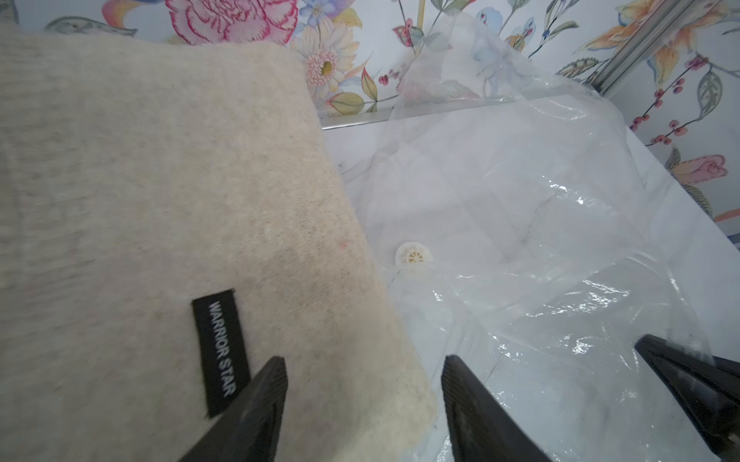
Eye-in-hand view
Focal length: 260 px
(1) For point (408, 230) and the cream blanket at (160, 193), how much farther from the camera is the first? Round it.
Solution: Approx. 22 centimetres
(2) Tell me which of point (589, 414) and point (160, 183) sits nearer to the lens.
Solution: Point (160, 183)
(3) Which is nearer in depth, point (503, 327) or point (60, 46)?
Solution: Point (60, 46)
(4) What depth would a depth sensor at the camera report for point (317, 218)? Round it.
Solution: Approx. 17 centimetres
(5) Estimate the true distance between the cream blanket at (160, 193) and point (503, 327). Round it.
Solution: Approx. 37 centimetres
